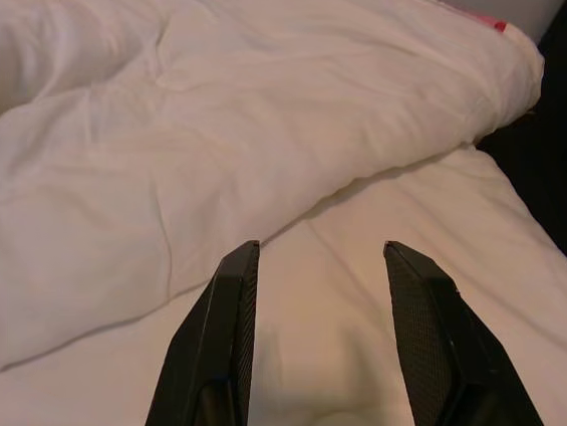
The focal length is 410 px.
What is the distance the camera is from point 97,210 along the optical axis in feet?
0.770

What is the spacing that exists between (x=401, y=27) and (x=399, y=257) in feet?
1.169

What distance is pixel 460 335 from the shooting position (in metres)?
0.075

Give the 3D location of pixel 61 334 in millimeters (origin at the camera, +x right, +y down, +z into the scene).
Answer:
(-104, 57, 193)

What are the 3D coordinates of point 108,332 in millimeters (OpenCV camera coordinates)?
(-90, 62, 213)

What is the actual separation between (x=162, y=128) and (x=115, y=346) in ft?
0.517

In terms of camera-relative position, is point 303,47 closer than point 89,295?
No

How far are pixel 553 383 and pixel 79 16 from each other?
1.539 feet

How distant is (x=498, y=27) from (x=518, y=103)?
0.076m

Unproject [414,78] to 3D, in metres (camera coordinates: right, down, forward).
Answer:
(0.114, -0.116, 0.351)

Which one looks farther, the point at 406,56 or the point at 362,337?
the point at 406,56

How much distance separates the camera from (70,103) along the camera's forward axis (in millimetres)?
302

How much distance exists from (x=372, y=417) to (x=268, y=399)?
0.166ft

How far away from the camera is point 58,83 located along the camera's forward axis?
1.028 feet

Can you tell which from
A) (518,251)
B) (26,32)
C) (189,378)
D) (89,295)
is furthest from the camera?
(26,32)

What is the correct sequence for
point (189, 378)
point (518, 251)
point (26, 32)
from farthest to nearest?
point (26, 32) > point (518, 251) > point (189, 378)

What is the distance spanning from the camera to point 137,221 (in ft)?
0.757

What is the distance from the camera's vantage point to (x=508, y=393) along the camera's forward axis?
66 millimetres

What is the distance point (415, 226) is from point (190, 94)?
0.204 m

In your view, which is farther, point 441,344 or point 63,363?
point 63,363

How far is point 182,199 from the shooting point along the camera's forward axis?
24.7cm

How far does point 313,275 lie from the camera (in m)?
0.247

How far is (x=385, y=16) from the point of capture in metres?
0.402
